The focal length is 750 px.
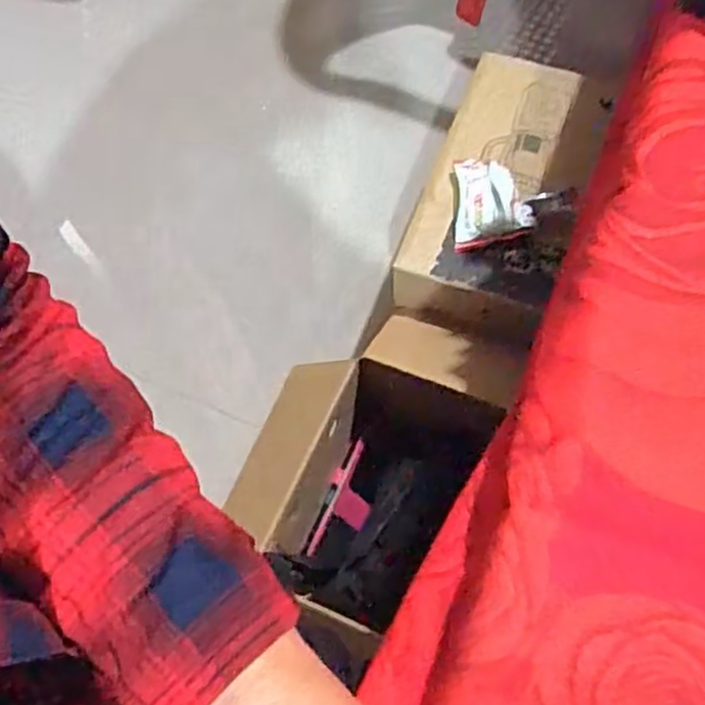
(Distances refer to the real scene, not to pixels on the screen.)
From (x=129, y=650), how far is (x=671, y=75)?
451 mm

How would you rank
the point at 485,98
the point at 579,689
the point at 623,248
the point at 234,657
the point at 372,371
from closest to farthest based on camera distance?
the point at 234,657 → the point at 579,689 → the point at 623,248 → the point at 372,371 → the point at 485,98

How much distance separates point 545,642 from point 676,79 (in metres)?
0.356

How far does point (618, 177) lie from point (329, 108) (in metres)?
0.832

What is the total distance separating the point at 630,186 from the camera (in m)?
0.436

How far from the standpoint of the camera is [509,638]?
31.8 cm

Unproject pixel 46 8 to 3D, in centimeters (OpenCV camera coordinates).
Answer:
(-55.0, -61.8, 135.6)

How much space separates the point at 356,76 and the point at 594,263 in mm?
932

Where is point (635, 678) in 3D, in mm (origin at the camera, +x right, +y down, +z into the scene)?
(116, 134, 309)

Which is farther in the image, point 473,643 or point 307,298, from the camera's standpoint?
point 307,298

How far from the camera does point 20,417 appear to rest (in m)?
0.268

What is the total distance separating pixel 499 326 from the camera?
0.775 meters

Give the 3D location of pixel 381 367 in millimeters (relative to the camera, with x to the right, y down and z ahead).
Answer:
(29, 15, 758)

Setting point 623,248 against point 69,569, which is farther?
point 623,248

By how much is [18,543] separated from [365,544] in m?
0.507

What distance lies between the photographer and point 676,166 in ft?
1.452

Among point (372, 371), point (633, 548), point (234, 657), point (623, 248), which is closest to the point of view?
point (234, 657)

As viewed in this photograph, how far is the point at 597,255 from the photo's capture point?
16.58 inches

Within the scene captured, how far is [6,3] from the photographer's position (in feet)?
4.439

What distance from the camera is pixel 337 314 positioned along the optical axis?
114.3 centimetres

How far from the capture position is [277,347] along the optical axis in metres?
1.183

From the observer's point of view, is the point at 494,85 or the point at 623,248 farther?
the point at 494,85

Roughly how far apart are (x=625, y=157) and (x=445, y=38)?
36.69 inches
